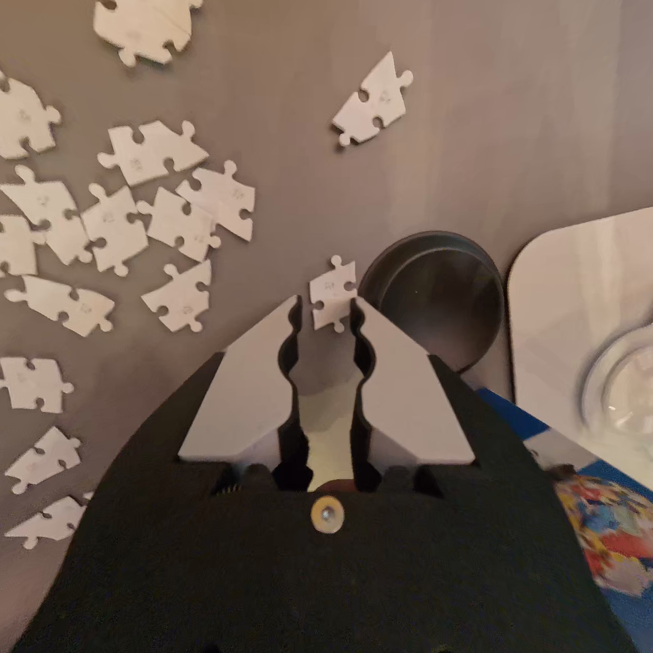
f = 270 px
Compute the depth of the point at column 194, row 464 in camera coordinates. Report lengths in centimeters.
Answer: 6 centimeters
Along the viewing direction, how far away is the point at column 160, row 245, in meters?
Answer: 0.14 meters
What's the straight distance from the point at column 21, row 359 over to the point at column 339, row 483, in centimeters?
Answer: 19 centimeters
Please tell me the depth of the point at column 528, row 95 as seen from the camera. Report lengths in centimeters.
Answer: 14 centimeters
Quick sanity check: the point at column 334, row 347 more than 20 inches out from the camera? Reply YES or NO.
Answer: NO
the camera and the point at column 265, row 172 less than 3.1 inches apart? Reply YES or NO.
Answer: NO
